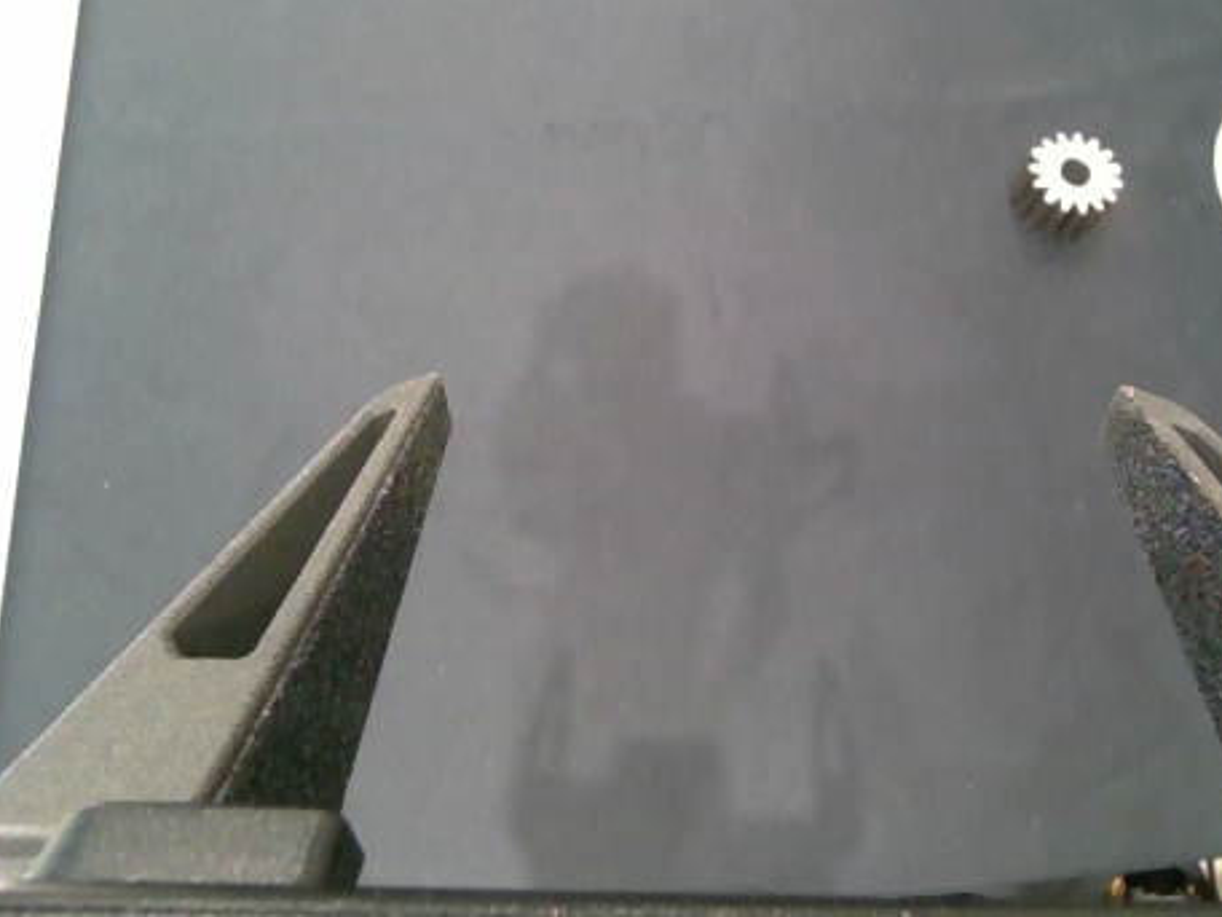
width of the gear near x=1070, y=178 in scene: 3.9 centimetres.
